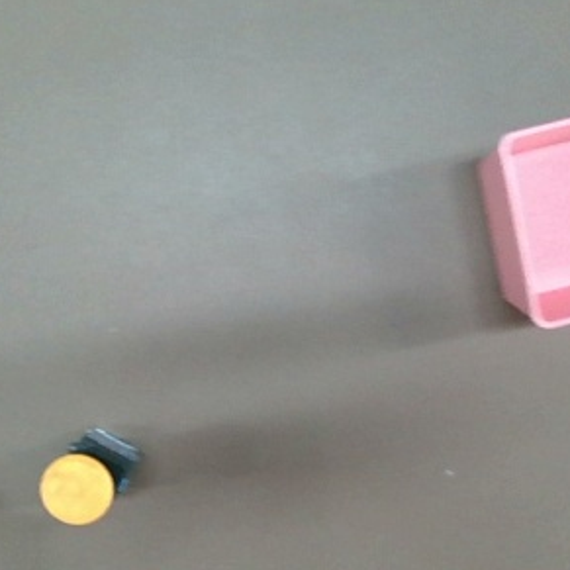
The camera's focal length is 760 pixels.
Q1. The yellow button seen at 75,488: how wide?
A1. Width-wise, the yellow button seen at 75,488 comes in at 1.6 inches.

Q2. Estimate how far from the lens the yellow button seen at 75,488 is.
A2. Along the camera's viewing axis, the yellow button seen at 75,488 is 16.2 inches out.

